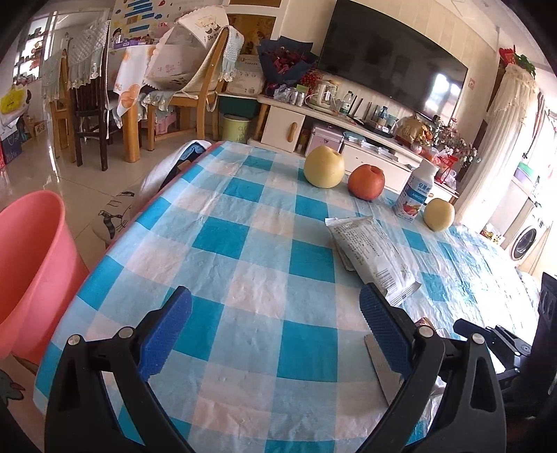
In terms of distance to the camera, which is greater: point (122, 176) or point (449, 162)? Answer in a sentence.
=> Point (449, 162) is farther.
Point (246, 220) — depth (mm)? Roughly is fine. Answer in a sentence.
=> It's roughly 280 millimetres from the lens.
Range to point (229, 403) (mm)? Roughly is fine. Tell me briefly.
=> Roughly 118 millimetres from the viewpoint.
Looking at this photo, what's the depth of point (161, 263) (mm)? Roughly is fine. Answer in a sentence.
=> Its depth is about 197 millimetres.
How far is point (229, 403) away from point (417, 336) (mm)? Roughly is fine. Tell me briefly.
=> Around 139 millimetres, point to point.
